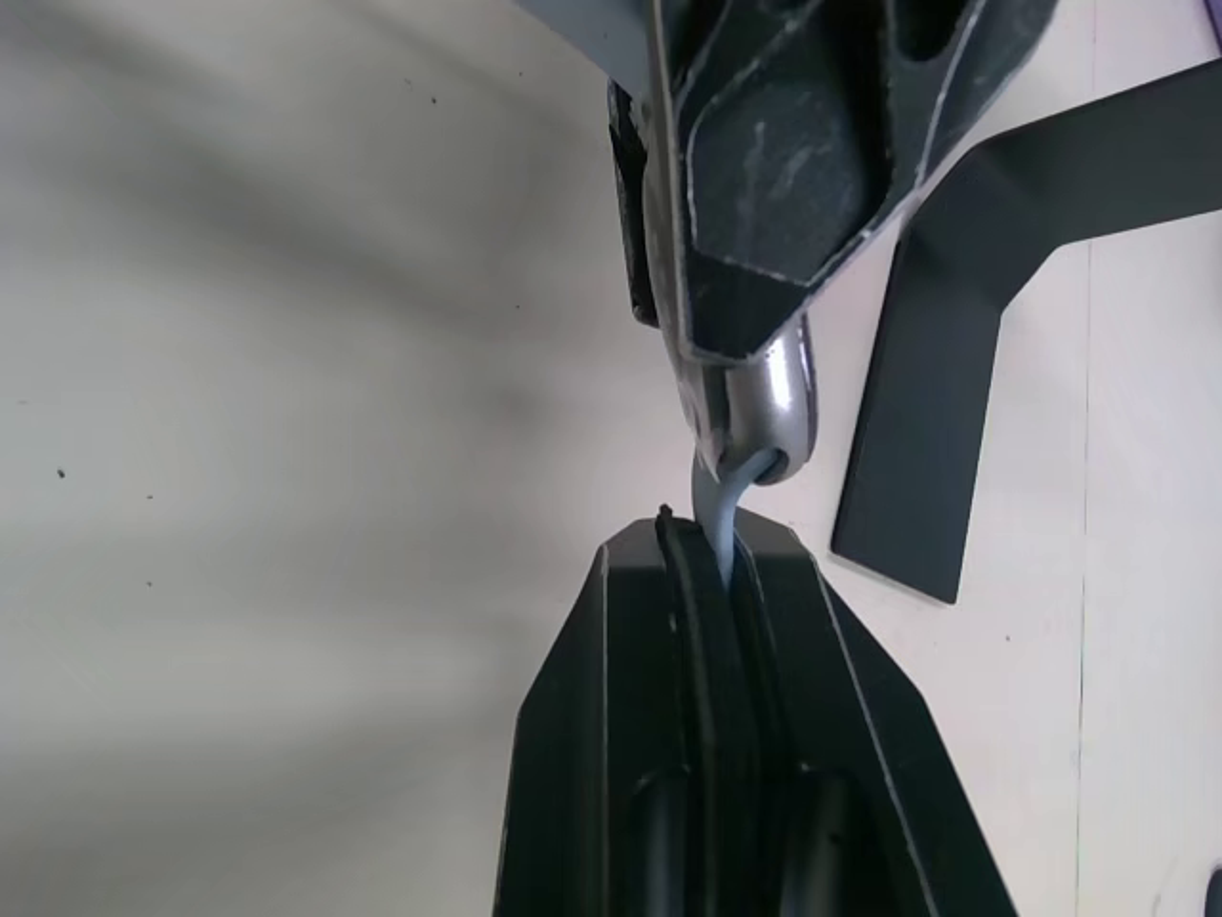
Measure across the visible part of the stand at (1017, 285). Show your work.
Physical span ≈ 13.0 cm
Opposite edges: (838, 548), (1157, 81)
Span in the image = √((1157 − 838)² + (548 − 81)²) = 566 px
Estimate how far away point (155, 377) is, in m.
0.102
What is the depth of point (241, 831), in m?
0.105
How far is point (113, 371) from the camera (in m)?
0.099
